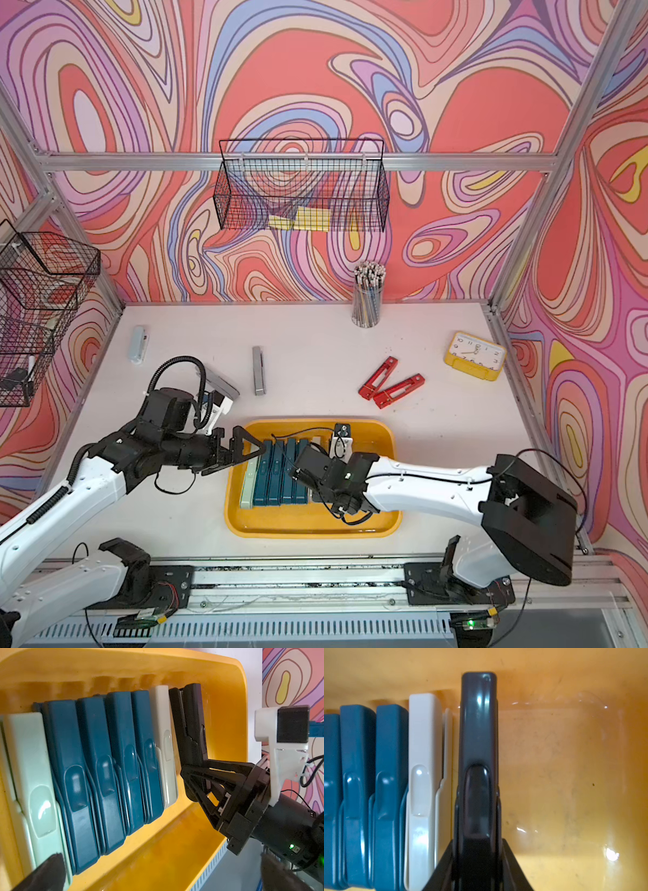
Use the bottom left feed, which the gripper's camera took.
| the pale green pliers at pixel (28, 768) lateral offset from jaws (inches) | left: 3 |
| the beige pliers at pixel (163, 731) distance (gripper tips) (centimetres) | 15 |
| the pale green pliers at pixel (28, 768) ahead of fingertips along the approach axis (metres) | 0.05 |
